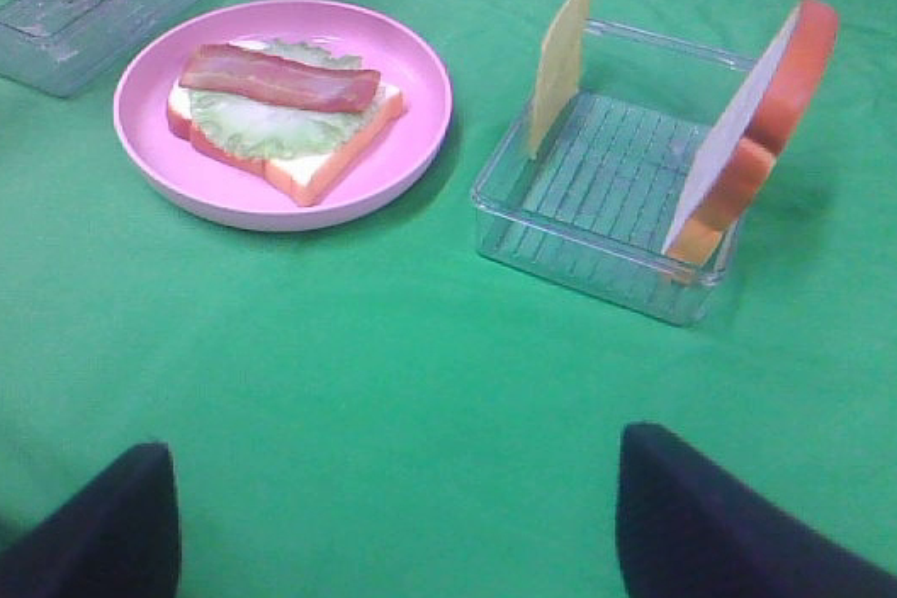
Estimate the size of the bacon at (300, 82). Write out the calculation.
Actual span: about 11.9 cm
Opposite edges: (186, 62), (372, 96)
Span in the image = sqrt((372 - 186)^2 + (96 - 62)^2) = 189 px
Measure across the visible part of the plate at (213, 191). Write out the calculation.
Actual span: about 20.1 cm
Opposite edges: (114, 114), (449, 114)
Span in the image = 449 - 114 = 335 px
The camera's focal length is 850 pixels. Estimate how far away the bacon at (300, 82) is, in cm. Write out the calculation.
Distance from the camera = focal length * actual span / span in the image = 850 * 11.9 / 189 = 53.5 cm
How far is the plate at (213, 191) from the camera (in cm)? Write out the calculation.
Distance from the camera = focal length * actual span / span in the image = 850 * 20.1 / 335 = 51.0 cm
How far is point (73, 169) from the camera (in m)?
0.515
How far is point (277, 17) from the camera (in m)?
0.594
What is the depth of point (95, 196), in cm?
50.0
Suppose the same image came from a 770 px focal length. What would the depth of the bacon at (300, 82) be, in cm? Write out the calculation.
Distance from the camera = focal length * actual span / span in the image = 770 * 11.9 / 189 = 48.5 cm
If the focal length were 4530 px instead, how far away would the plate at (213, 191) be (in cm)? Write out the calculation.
Distance from the camera = focal length * actual span / span in the image = 4530 * 20.1 / 335 = 271.8 cm
